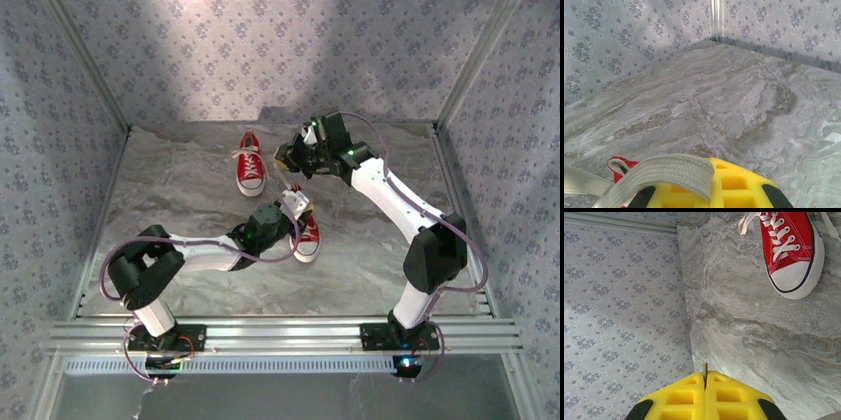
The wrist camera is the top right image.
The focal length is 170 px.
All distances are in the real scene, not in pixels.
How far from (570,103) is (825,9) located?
71.9 centimetres

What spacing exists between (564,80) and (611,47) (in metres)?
0.140

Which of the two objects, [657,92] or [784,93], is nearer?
[784,93]

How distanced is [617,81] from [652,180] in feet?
1.689

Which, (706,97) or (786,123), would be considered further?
(706,97)

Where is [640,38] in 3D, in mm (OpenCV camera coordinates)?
(-194, -199, 512)

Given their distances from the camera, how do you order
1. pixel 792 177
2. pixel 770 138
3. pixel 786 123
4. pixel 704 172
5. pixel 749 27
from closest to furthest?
pixel 704 172 < pixel 792 177 < pixel 770 138 < pixel 786 123 < pixel 749 27

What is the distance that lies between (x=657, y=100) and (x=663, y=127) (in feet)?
0.306

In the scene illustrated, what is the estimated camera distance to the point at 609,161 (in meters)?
0.196

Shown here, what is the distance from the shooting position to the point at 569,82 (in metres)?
0.424

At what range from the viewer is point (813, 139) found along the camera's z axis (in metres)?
0.285

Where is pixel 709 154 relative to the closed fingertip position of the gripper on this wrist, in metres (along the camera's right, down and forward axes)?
(0.007, 0.048, 0.186)

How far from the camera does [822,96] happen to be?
0.366 meters

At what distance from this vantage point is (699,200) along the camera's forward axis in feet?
0.182

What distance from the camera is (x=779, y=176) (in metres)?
0.242

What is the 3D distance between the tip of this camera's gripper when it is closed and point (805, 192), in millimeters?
202

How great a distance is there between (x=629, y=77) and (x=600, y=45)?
0.108m

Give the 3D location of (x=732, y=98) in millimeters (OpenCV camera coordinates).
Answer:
(64, -13, 387)

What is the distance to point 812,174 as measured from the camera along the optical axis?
239 mm

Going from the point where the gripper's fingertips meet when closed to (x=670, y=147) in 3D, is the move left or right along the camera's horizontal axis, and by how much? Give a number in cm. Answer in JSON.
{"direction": "left", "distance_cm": 6.1}

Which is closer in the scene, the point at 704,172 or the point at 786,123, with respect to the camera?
the point at 704,172

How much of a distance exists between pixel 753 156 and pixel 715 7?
60.3 cm

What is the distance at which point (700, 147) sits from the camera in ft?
0.956

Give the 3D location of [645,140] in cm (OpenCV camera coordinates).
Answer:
(-11.0, 6.7, 31.3)

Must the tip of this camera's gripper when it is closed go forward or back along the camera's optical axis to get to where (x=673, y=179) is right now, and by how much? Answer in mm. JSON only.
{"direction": "back", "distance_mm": 24}

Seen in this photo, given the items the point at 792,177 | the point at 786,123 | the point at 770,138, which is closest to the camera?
the point at 792,177

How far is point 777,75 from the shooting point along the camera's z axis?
444 mm
